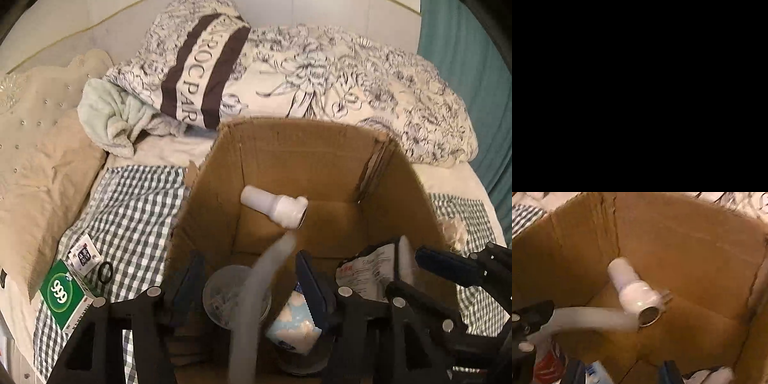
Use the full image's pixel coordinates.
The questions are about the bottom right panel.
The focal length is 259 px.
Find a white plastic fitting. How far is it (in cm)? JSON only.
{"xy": [635, 294], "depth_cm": 29.9}
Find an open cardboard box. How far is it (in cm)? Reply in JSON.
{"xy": [688, 202], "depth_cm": 23.6}
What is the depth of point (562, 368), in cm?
23.3
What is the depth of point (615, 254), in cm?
35.1
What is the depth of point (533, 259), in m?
0.246
